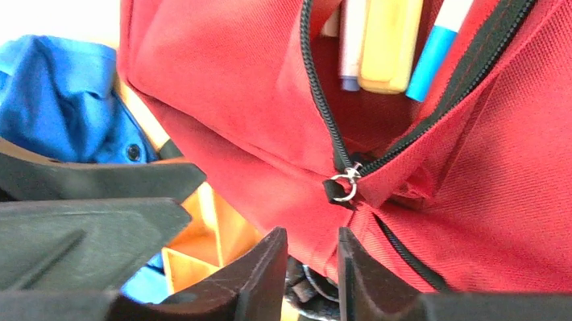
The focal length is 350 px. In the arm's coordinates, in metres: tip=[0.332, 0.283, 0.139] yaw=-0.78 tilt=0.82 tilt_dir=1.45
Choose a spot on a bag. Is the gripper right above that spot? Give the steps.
Bag: pixel (512, 201)
Where the gripper would land: (358, 211)
Offset right in the picture: about 0.072 m
Offset up in the picture: about 0.016 m
Picture right, in the arm's axes = (cos(yaw), sin(yaw)) = (cos(-0.78), sin(-0.78)) = (0.711, -0.703)
Picture up, in the arm's axes = (-sin(yaw), cos(yaw)) = (0.703, 0.711)
Move = offset right * picture right + offset up * picture up = 0.072 * (0.711, -0.703) + 0.016 * (0.703, 0.711) = (0.062, -0.039) m
New position = tip + move = (0.332, 0.283) + (0.062, -0.039) = (0.394, 0.244) m
Length of the move = sqrt(0.062^2 + (-0.039)^2) = 0.073 m
Lined up (within 0.02 m)? 0.073 >= 0.02, so no
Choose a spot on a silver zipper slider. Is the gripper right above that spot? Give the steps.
Silver zipper slider: pixel (350, 174)
Where the gripper would land: (358, 211)
Offset right in the picture: about 0.013 m, ignoring height (the point only appears left of the landing spot because of the viewpoint)
Offset up in the picture: about 0.027 m
Picture right, in the arm's axes = (cos(yaw), sin(yaw)) = (cos(-0.78), sin(-0.78)) = (0.711, -0.703)
Picture up, in the arm's axes = (-sin(yaw), cos(yaw)) = (0.703, 0.711)
Move = offset right * picture right + offset up * picture up = 0.013 * (0.711, -0.703) + 0.027 * (0.703, 0.711) = (0.028, 0.010) m
New position = tip + move = (0.332, 0.283) + (0.028, 0.010) = (0.360, 0.293) m
Length of the move = sqrt(0.028^2 + 0.010^2) = 0.030 m
Lined up (within 0.02 m)? 0.030 >= 0.02, so no
